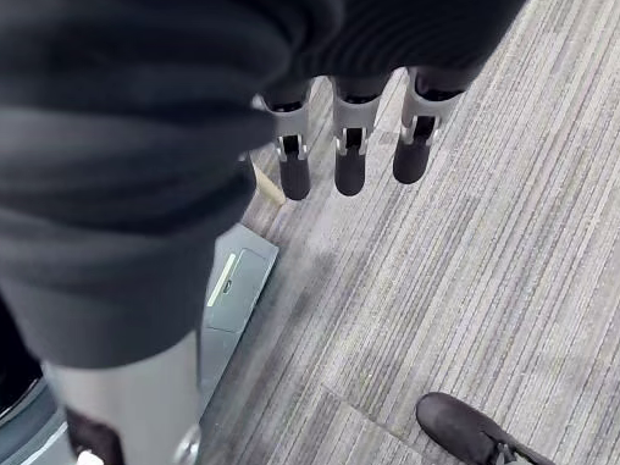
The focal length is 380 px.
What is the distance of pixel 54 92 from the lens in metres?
0.043

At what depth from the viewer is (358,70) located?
0.091 meters

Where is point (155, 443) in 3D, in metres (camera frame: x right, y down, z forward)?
(-0.029, 0.040, 0.070)

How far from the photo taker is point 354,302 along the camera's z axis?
0.676 meters

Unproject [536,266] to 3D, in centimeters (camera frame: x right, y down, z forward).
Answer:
(33.8, 5.2, 60.5)

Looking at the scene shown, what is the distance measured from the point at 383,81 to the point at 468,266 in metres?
0.566

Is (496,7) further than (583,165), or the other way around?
(583,165)

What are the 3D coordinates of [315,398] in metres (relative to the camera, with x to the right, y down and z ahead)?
(0.009, 0.278, 0.637)

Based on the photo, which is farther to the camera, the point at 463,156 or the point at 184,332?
the point at 463,156

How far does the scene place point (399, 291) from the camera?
0.657 metres

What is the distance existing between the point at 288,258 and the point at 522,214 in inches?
15.90

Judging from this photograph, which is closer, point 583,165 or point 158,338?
point 158,338

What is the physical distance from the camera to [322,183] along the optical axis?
792 mm

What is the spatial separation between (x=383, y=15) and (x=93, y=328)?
0.246 ft

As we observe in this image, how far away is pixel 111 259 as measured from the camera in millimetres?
53

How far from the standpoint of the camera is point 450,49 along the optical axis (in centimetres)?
8.8

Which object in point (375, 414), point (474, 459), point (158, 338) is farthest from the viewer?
point (375, 414)

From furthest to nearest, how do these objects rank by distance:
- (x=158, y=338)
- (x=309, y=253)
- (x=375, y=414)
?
(x=309, y=253)
(x=375, y=414)
(x=158, y=338)

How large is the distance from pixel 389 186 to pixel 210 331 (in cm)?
41.8

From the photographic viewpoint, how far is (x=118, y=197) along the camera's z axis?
0.050 metres

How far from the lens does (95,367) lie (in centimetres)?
6.0

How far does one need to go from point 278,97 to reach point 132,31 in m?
0.090

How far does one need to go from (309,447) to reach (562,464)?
343 mm
